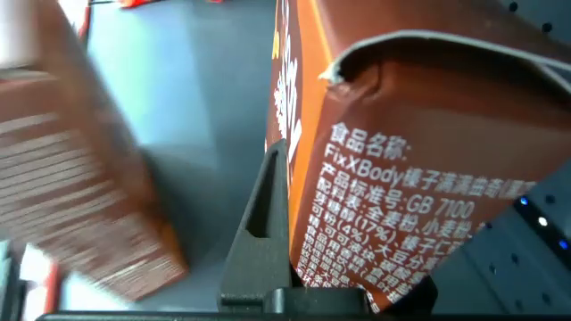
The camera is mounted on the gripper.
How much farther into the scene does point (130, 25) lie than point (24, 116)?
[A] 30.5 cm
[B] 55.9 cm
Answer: [A] 30.5 cm
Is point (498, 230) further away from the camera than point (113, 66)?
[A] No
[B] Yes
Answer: [A] No
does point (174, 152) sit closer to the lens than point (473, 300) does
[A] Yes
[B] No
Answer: [B] No
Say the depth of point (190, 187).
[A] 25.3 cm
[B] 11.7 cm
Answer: [A] 25.3 cm
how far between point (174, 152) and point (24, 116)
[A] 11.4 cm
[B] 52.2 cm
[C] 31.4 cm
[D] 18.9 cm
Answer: [D] 18.9 cm
